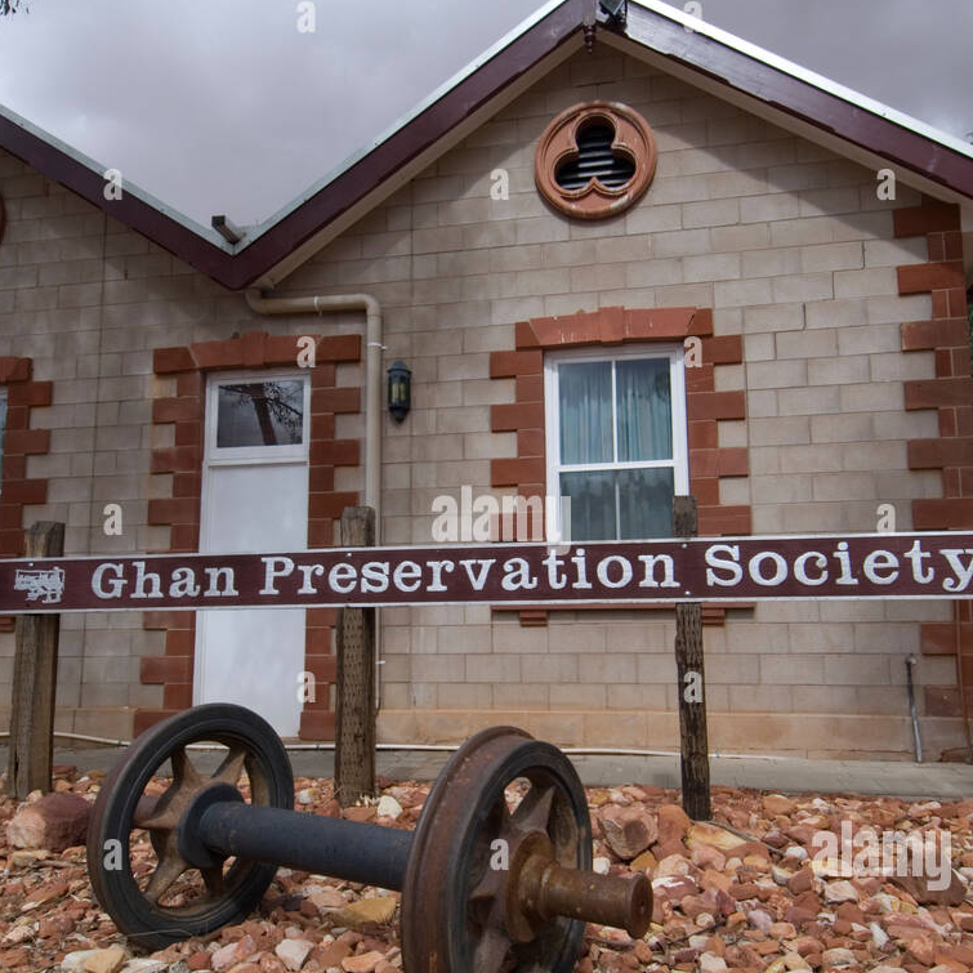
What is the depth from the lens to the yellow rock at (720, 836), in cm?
398.6
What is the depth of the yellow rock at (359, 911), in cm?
331.4
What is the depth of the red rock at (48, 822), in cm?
421.1
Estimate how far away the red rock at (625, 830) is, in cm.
376.3
